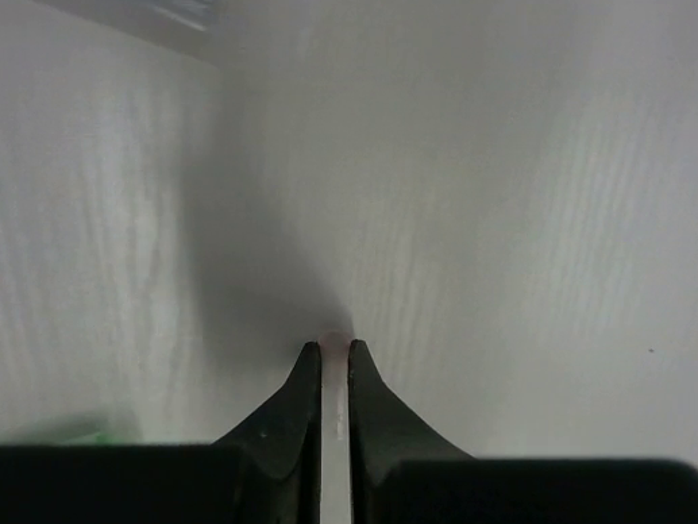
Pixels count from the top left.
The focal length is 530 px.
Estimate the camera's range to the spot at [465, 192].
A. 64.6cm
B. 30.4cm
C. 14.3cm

C

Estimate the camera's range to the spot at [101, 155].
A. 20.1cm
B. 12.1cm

B

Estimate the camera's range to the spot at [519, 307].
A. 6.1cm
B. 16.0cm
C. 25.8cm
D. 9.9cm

B

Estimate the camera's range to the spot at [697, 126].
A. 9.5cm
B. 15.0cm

B

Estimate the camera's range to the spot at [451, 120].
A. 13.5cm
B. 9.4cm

A

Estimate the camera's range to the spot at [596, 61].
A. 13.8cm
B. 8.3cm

A

